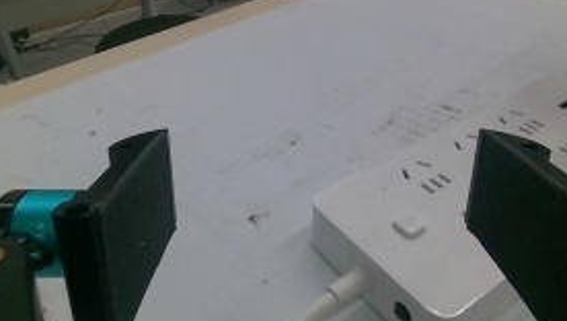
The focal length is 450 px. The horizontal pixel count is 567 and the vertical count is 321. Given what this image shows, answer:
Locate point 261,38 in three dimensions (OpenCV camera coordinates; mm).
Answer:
(-23, -127, 461)

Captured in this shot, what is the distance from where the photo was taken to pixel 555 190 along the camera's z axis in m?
0.078

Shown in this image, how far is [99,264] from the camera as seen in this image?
70 mm

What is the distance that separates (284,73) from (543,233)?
1.084ft

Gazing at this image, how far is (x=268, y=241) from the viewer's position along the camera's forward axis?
24.3 cm

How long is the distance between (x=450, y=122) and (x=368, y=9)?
9.46 inches

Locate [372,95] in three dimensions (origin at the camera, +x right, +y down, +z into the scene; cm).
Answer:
(7.2, -5.2, 35.9)

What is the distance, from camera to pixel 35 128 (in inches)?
13.44

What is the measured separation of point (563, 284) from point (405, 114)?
270mm

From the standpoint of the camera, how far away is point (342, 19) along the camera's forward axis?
0.494 m

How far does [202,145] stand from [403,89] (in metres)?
0.171

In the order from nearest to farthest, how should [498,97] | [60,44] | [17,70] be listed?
1. [498,97]
2. [17,70]
3. [60,44]

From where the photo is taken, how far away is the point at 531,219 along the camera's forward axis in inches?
3.34

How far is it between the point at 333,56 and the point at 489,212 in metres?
0.337

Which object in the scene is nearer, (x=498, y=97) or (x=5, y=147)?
(x=5, y=147)

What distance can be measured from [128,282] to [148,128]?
0.271 meters

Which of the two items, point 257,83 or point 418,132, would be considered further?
point 257,83

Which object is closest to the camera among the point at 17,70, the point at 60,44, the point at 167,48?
the point at 167,48

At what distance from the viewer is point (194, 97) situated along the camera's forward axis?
1.211 ft

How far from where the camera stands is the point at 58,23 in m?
2.325

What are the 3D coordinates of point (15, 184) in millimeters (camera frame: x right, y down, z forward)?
(-175, 15, 289)

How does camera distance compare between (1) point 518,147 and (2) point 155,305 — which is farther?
(2) point 155,305

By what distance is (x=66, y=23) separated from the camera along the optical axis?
2.348 m
